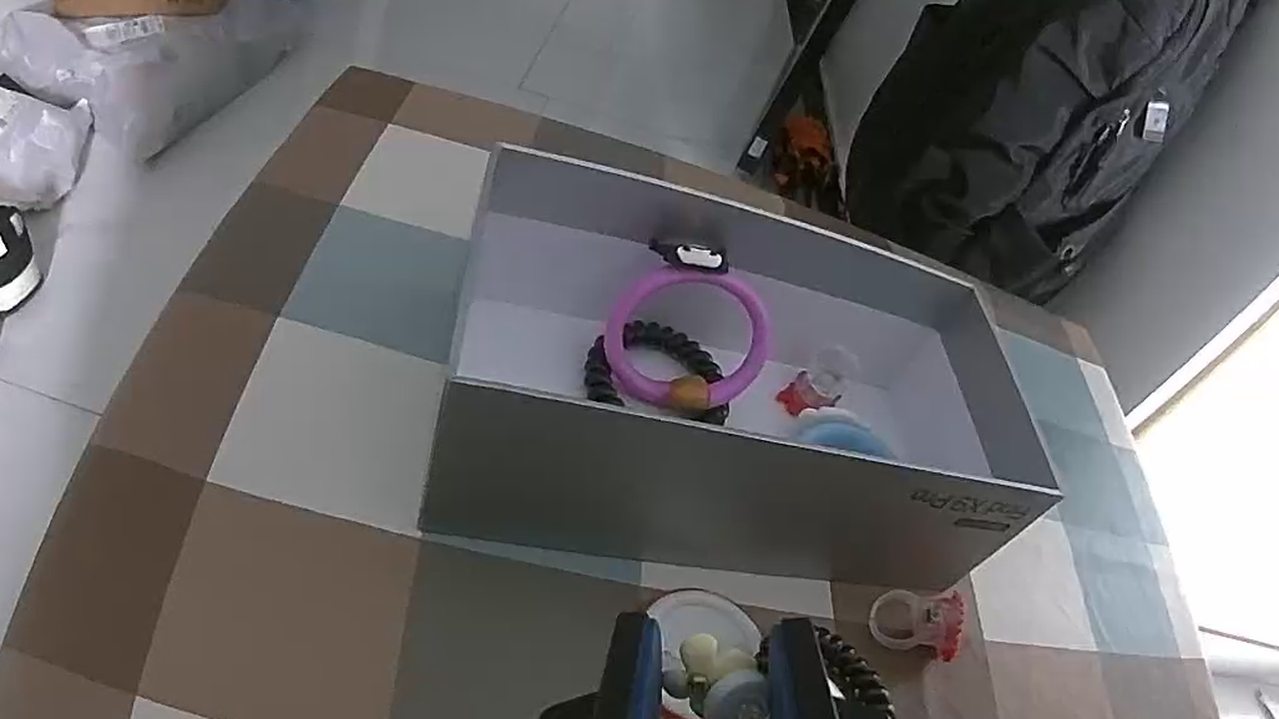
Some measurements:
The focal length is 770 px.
Query: Estimate the camera's range to the grey box at (534,462).
[A] 8 centimetres [B] 84 centimetres [C] 39 centimetres [D] 18 centimetres
Result: D
Query: Estimate the camera's range to the large black bag at (1025,107).
[A] 101 centimetres [B] 212 centimetres [C] 446 centimetres [D] 48 centimetres
Result: D
Query: How long is the grey box at (534,462), measured along its longest visible side?
[A] 19 centimetres [B] 35 centimetres
Result: A
